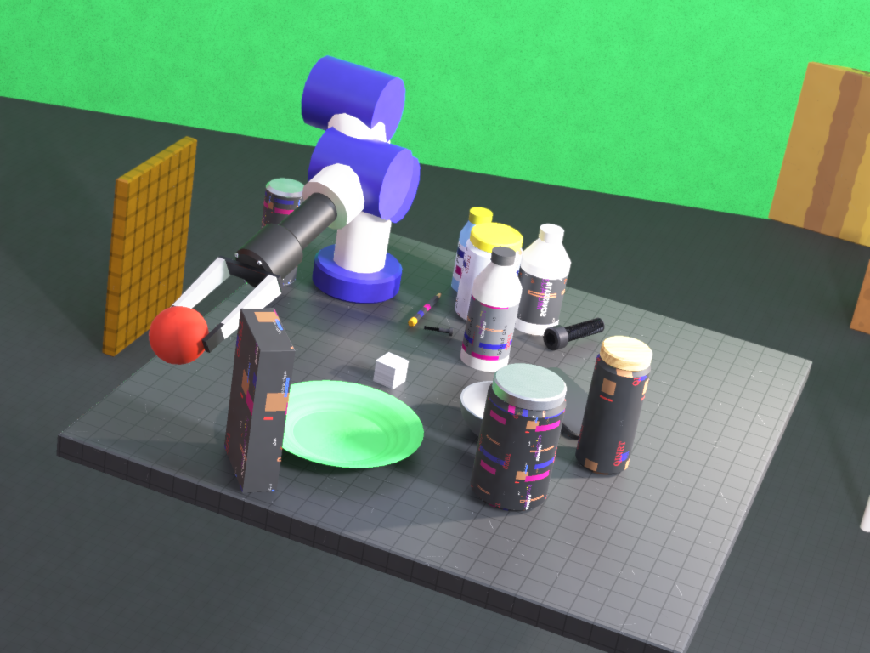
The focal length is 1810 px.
<question>Could you tell me how long the jar located at column 613, row 405 is in the real world?
(A) 0.16 m
(B) 0.11 m
(C) 0.07 m</question>
<answer>A</answer>
<question>How much jaw opening does the jar located at column 613, row 405 require?
(A) 0.04 m
(B) 0.02 m
(C) 0.10 m
(D) 0.06 m</question>
<answer>D</answer>
<question>What's the z-distance of the plate located at column 349, row 425 from the camera?
(A) 3.95 m
(B) 1.08 m
(C) 0.56 m
(D) 2.06 m</question>
<answer>D</answer>
<question>Camera-wise, the pencil located at column 424, row 310 or the jar located at column 613, row 405, which is closer?
(A) the pencil
(B) the jar</question>
<answer>B</answer>
